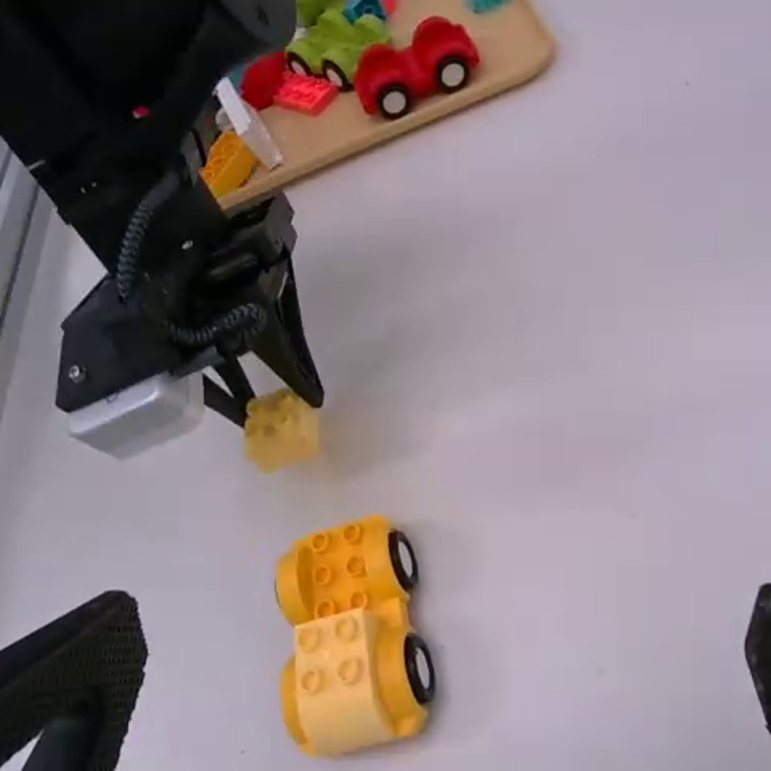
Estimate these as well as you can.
Prompt: Grasp planning: width of the studded yellow block seen at 281,426 (cm)? Reply in plain English.
Response: Around 3.8 cm, I'd say.

Prompt: Give me the direct distance from the studded yellow block seen at 281,426 to the red toy car seen at 442,57. [cm] Reply in plain English.
Response: I get 30.9 cm.

Prompt: Which is further off, the red toy car seen at 442,57 or the studded yellow block seen at 281,426? Reply in plain English.
Response: The red toy car is the farther one.

Prompt: Find the distance between the black-rimmed wheel seen at 421,670 and the camera. [cm] Reply in plain English.
Response: Depth: 26.1 cm.

